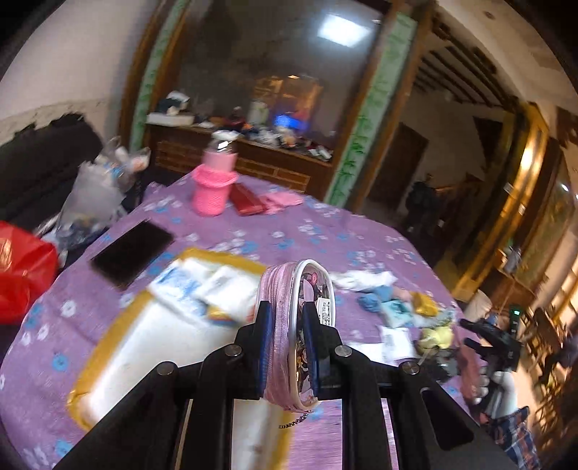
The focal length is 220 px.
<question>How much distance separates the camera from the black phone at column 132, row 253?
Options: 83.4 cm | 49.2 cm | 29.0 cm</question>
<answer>29.0 cm</answer>
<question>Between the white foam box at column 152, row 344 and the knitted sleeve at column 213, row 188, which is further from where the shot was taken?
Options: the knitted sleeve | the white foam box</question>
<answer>the knitted sleeve</answer>
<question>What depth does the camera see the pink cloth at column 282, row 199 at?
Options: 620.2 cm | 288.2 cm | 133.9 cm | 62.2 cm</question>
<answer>62.2 cm</answer>
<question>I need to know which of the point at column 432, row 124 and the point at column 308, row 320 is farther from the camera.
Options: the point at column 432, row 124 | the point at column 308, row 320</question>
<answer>the point at column 432, row 124</answer>
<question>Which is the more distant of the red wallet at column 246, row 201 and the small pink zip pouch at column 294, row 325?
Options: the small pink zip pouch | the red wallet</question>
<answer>the red wallet</answer>
